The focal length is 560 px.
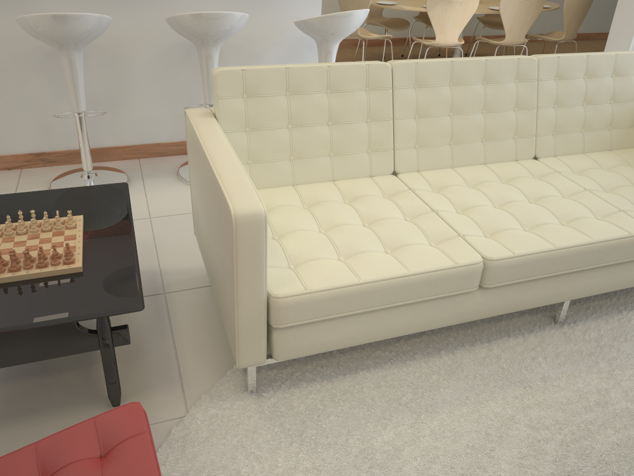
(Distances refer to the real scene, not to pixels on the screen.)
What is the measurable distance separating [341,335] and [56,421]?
96cm

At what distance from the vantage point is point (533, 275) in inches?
82.2

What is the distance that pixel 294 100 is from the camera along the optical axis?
7.60 ft

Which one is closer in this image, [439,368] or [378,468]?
[378,468]

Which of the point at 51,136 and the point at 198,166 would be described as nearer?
the point at 198,166

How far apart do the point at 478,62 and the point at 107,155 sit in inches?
92.9

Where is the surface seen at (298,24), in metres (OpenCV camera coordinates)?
(-0.11, -1.24, 3.21)

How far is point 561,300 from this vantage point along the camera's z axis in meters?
2.25

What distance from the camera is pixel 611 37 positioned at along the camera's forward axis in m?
4.76

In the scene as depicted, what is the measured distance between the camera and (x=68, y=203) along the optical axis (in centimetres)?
223

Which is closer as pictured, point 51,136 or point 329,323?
point 329,323

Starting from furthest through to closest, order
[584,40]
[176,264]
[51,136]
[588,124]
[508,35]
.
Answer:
[584,40], [508,35], [51,136], [588,124], [176,264]

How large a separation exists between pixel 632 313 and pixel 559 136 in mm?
921

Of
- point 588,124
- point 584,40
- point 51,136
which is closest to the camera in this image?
point 588,124

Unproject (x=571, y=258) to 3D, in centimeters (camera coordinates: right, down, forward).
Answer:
(95, 8, 211)

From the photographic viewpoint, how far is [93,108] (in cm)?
344

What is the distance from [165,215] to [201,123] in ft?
3.34

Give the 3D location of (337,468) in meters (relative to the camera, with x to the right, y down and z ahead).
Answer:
(0.06, 0.69, 1.74)

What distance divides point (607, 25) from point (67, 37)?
815cm

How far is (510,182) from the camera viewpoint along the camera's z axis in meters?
2.57

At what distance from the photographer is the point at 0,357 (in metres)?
1.67

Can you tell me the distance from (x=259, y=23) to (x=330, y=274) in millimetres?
2265

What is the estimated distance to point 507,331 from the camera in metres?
2.32
